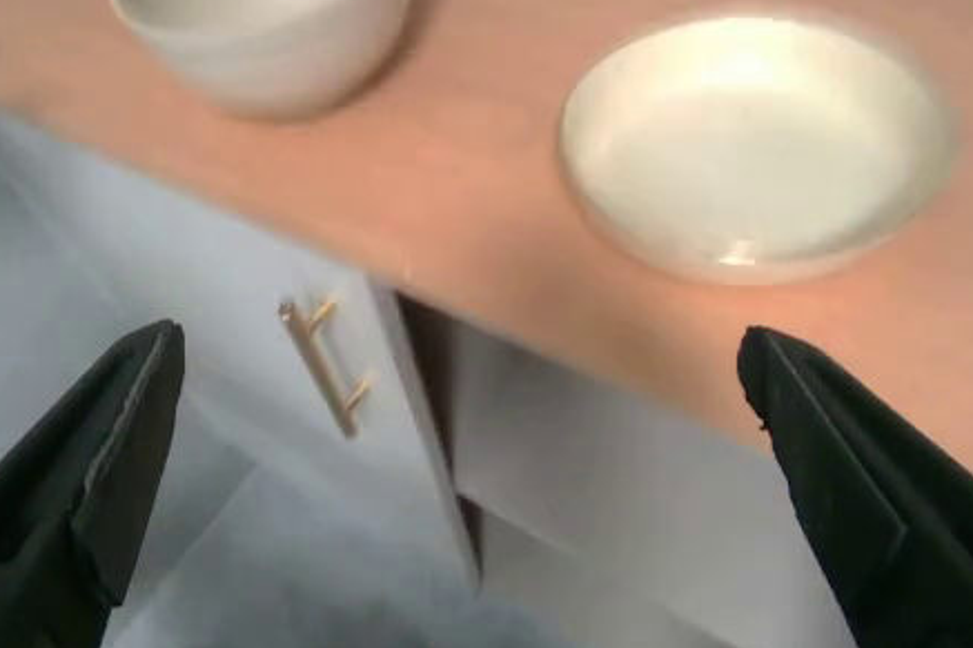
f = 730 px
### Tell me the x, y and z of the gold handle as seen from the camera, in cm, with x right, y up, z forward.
-6.3, 2.1, 40.5

